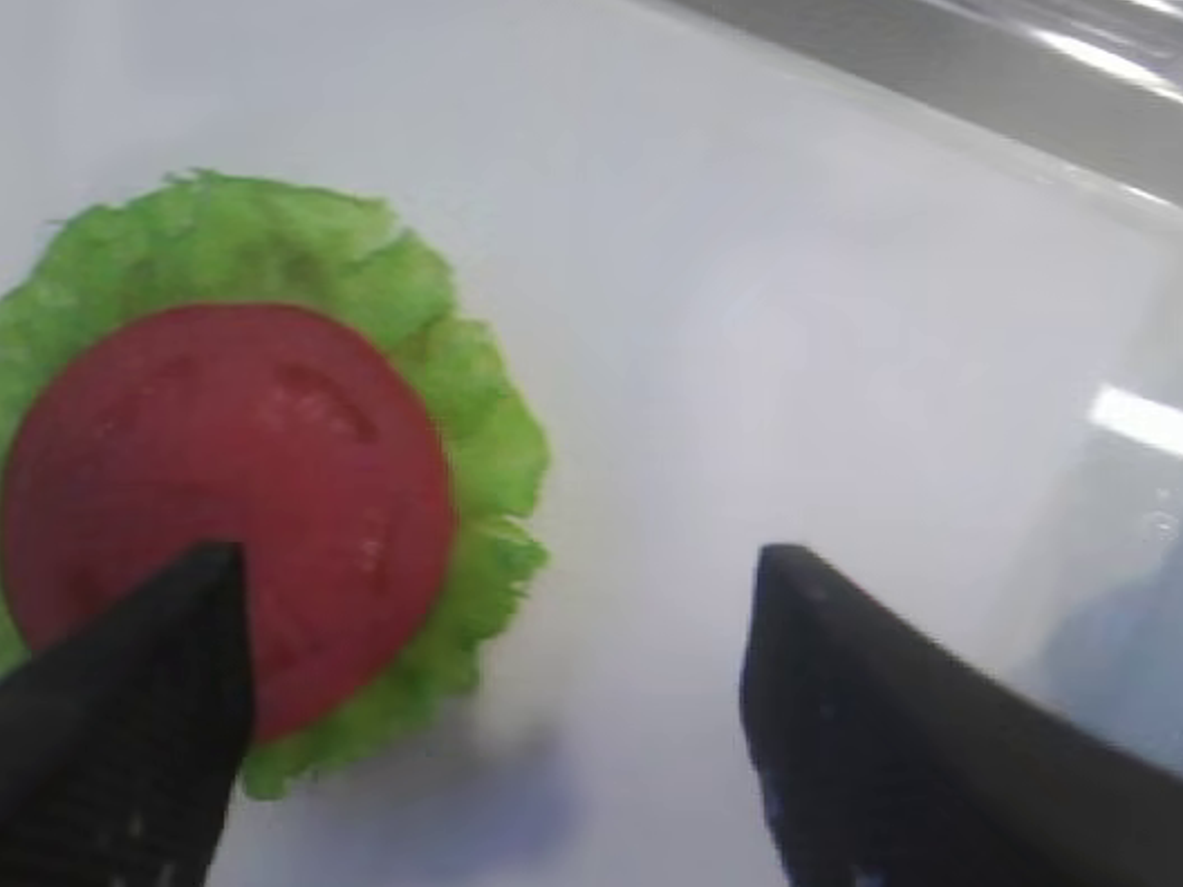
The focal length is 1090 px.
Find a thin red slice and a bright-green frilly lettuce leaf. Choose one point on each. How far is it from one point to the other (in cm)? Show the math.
Thin red slice: pixel (256, 424), depth ≈ 19.6 cm
Bright-green frilly lettuce leaf: pixel (216, 238), depth ≈ 20.5 cm
Gap across the image ≈ 3.6 cm
Depth gap = 20.5 - 19.6 = 0.9 cm
Straight-line distance = √(gap across the image² + depth gap²) = √(3.6² + 0.9²) = 3.7 cm
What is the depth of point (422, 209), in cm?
22.6
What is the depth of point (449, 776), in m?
0.22
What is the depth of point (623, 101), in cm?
22.4
